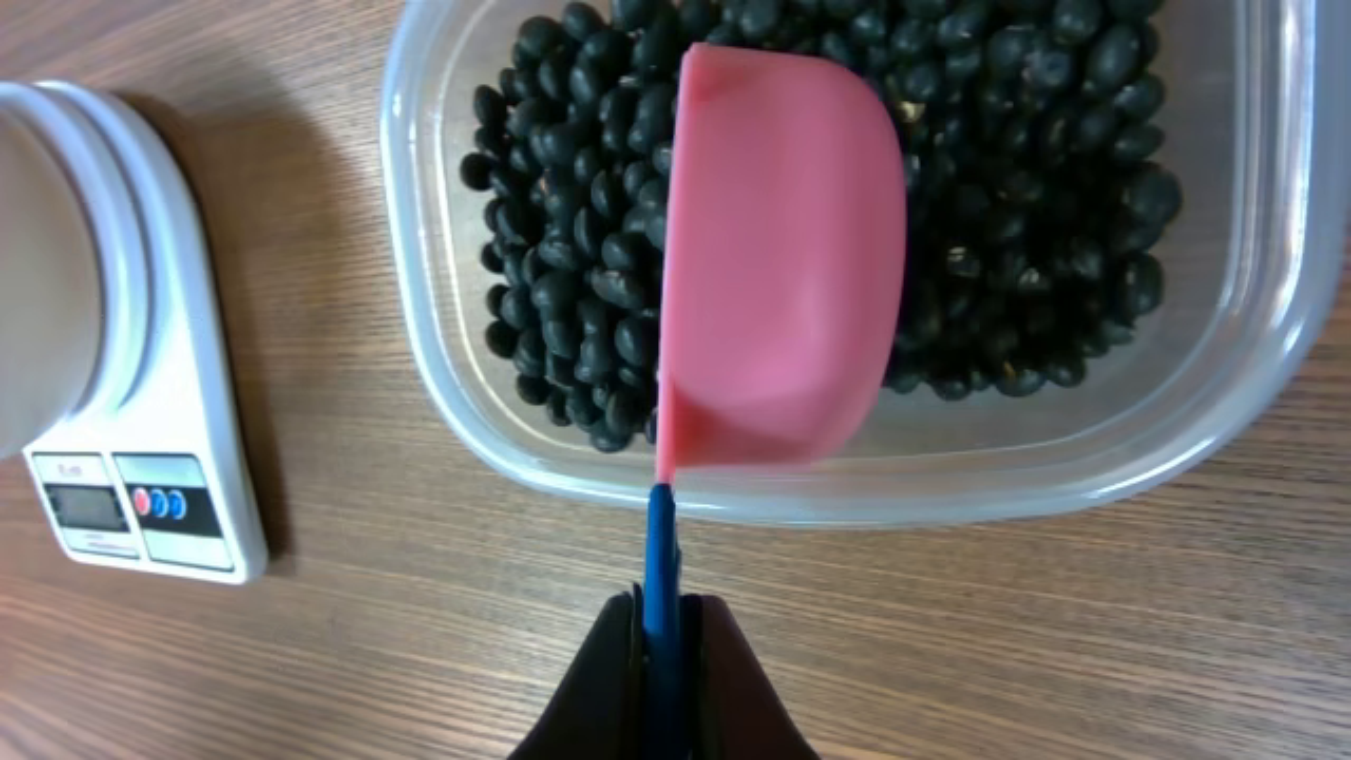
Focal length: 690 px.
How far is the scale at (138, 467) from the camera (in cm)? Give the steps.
Real size ≈ 21.3 cm
Edges: (61, 84), (159, 572)
Size in pixels = √((159 − 61)² + (572 − 84)²) = 498 px
Distance = focal length × real size ÷ size in pixels = 690 × 21.3 ÷ 498 = 29.5 cm
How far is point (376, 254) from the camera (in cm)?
25.1
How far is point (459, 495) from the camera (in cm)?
25.3
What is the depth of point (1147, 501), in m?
0.162
